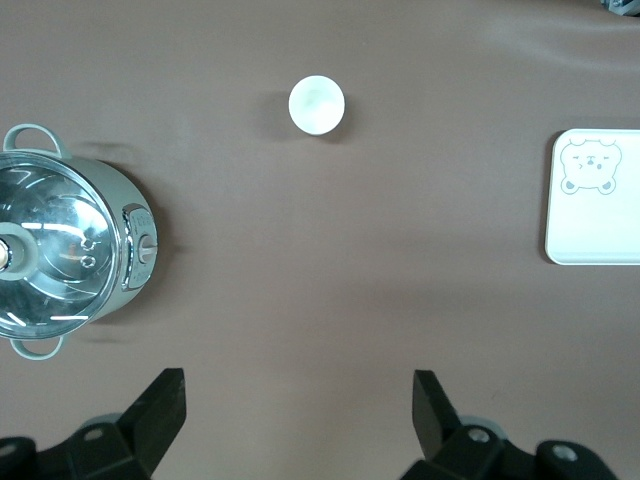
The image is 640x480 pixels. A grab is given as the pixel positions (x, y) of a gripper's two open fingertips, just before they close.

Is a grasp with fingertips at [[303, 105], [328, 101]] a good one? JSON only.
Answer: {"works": false, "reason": "too_narrow"}

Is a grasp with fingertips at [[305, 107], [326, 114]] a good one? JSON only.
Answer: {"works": false, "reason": "too_narrow"}

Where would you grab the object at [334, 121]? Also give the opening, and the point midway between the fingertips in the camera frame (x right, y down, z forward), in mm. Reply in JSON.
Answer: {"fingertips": [[286, 108], [347, 113]], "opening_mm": 90, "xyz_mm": [-10, -196, 568]}

